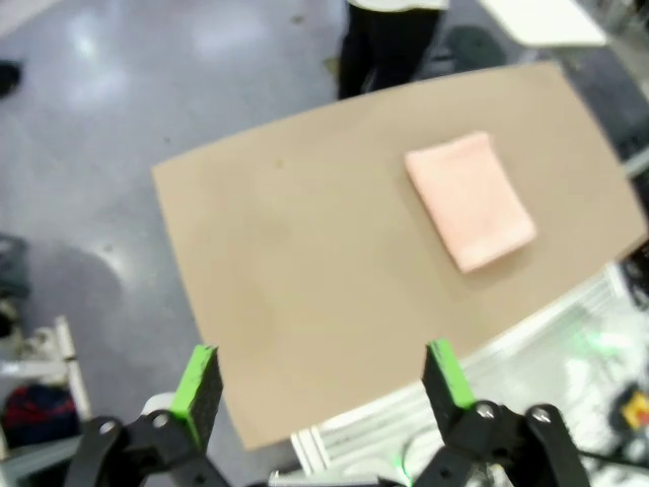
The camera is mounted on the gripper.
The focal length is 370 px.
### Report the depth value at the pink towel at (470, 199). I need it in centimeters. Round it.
68 centimetres

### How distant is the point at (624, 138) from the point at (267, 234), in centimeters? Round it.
263 centimetres

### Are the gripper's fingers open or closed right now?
The gripper is open, with its two fingers spread well apart.

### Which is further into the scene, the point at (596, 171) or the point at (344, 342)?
the point at (596, 171)

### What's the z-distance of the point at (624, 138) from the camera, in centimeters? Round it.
189 centimetres

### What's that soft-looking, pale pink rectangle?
It looks like a folded cloth or towel.

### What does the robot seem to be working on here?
It seems to be handling or folding a cloth on the table.

